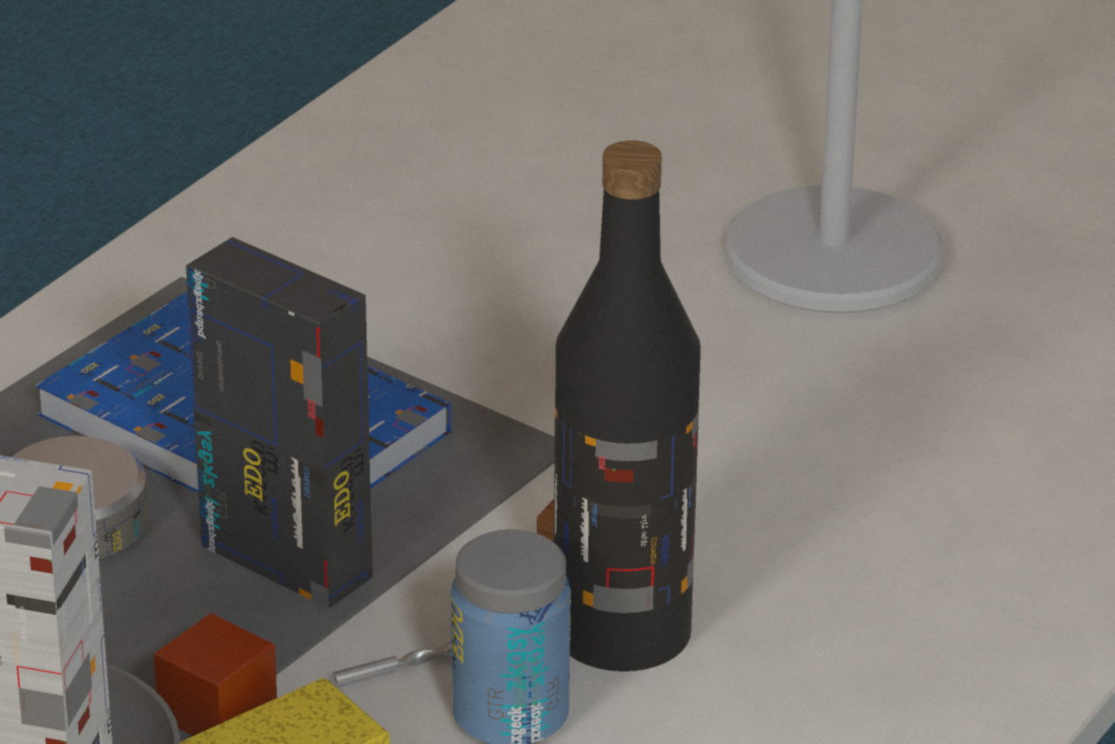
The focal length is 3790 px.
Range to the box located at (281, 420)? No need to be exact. 2.0 m
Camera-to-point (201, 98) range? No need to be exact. 4.0 m
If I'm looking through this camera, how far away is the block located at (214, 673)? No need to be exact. 2.0 m
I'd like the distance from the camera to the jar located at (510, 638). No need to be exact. 1.9 m
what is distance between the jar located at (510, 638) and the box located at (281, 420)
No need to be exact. 0.2 m
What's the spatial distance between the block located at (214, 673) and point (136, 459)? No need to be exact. 0.2 m
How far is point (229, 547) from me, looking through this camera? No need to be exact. 2.1 m
